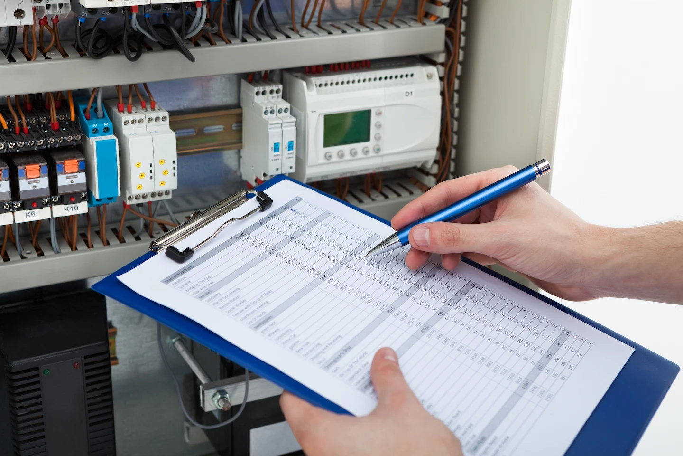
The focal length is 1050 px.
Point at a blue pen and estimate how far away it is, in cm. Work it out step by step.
Position in the image: (466, 204)
Endpoints: (365, 256), (549, 164)
Size in pixels = sqrt((549 - 365)**2 + (256 - 164)**2) = 206 px
Actual size ~ 14.6 cm
Distance = focal length * actual size / size in pixels = 1050 * 14.6 / 206 = 74.4 cm
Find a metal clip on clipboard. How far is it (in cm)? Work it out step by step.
Position in the image: (207, 220)
Endpoints: (155, 250), (264, 193)
Size in pixels = sqrt((264 - 155)**2 + (250 - 193)**2) = 123 px
Actual size ~ 8.8 cm
Distance = focal length * actual size / size in pixels = 1050 * 8.8 / 123 = 75.1 cm
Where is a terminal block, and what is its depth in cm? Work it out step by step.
Position in the image: (99, 156)
Endpoints: (85, 98), (106, 202)
Size in pixels = sqrt((106 - 85)**2 + (202 - 98)**2) = 106 px
Actual size ~ 8.7 cm
Distance = focal length * actual size / size in pixels = 1050 * 8.7 / 106 = 86.2 cm
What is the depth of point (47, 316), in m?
0.89
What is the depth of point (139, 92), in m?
0.91
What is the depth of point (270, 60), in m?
0.88
